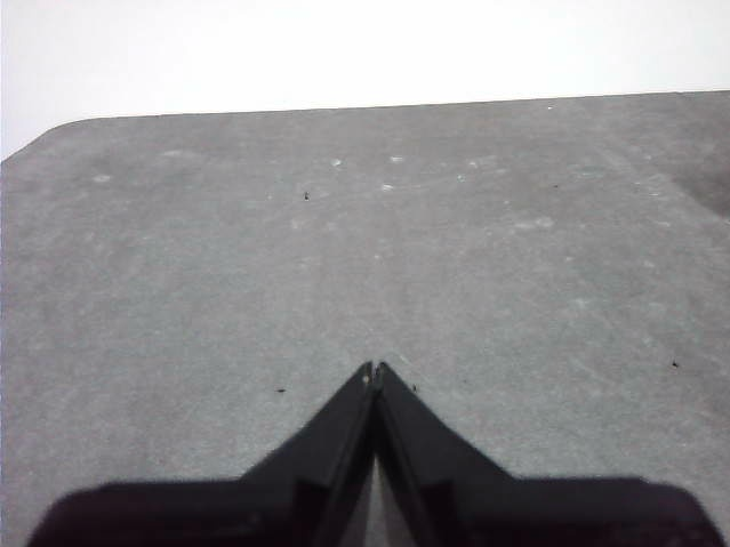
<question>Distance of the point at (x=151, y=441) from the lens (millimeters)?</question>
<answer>Roughly 255 mm.</answer>
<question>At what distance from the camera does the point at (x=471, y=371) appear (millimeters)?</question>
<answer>Looks like 286 mm.</answer>
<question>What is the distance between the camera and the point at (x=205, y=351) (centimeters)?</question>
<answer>Its depth is about 30.8 cm.</answer>
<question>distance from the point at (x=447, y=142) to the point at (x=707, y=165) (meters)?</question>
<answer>It comes to 0.264 m.</answer>
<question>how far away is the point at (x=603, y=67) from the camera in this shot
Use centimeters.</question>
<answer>About 71.1 cm.</answer>
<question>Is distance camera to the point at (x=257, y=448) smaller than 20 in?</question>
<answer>yes</answer>
